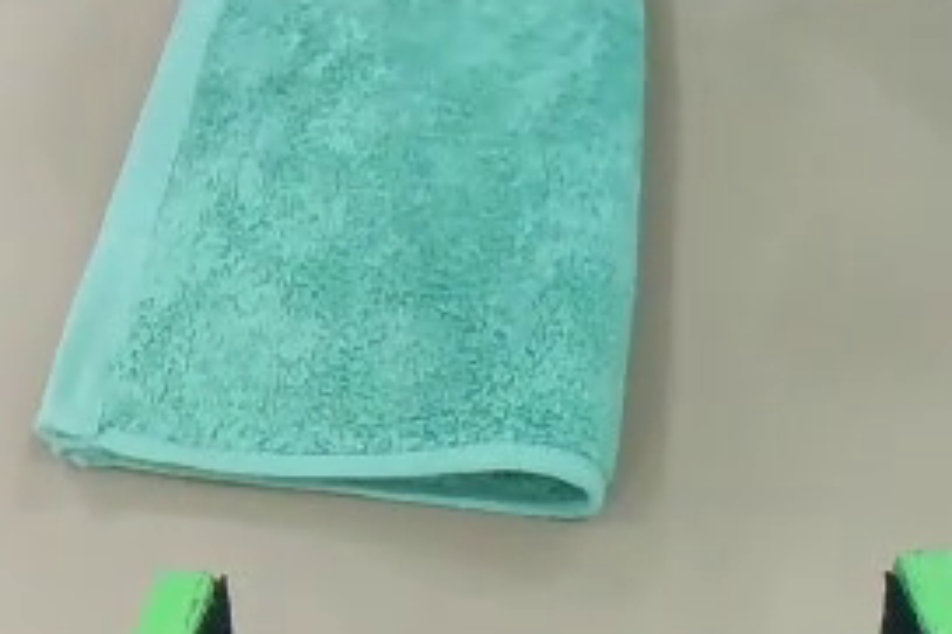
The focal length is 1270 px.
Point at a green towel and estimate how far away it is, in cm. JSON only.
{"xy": [362, 285], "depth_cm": 38.4}
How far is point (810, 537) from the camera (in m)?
0.348
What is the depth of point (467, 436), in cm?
35.5
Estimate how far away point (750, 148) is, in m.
0.431
